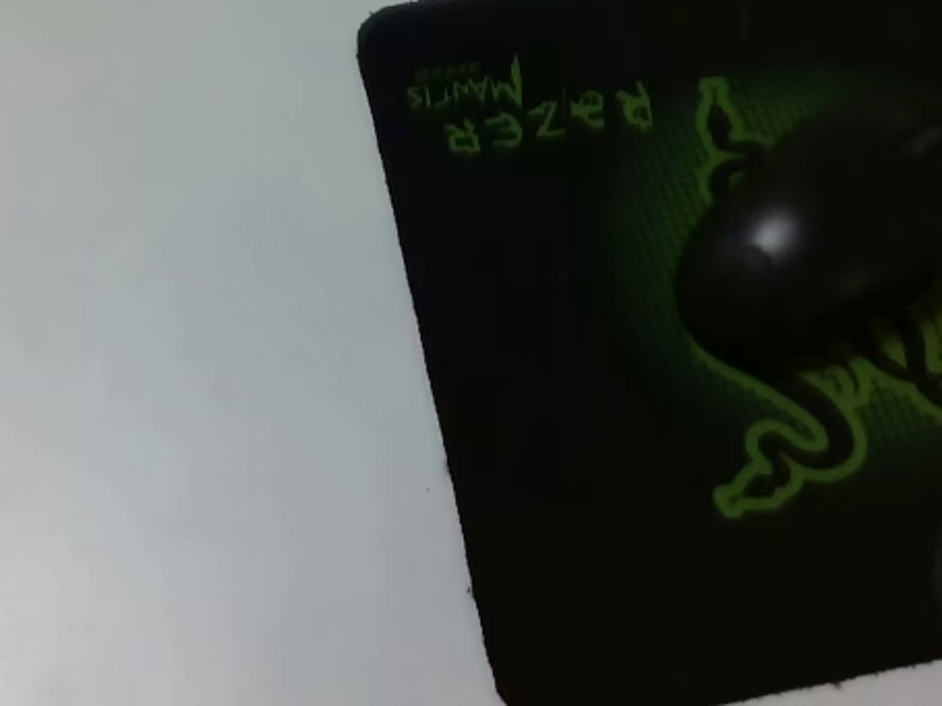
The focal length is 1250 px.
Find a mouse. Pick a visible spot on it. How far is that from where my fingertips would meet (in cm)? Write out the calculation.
Where the fingertips would meet: at (407, 521), depth: about 12.4 cm
Mouse: at (878, 208), depth: about 36.3 cm
Forward = object depth - fingertip depth = 36.3 - 12.4 = 23.9 cm
Right of the fingertips: about 14.2 cm
Down from the fingertips: about -3.2 cm
Total distance = sqrt(forward^2 + right^2 + down^2) = sqrt(23.9^2 + 14.2^2 + (-3.2)^2) = 28.0 cm
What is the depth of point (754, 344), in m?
0.37
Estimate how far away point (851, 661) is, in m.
0.11
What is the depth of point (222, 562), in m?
0.35
